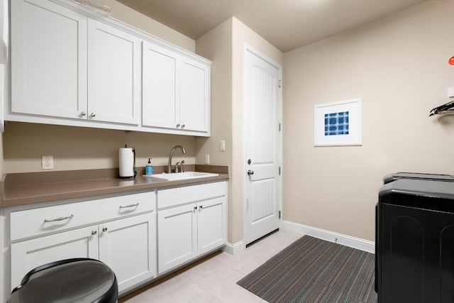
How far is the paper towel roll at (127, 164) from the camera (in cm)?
200.2
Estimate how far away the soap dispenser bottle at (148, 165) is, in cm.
228.7
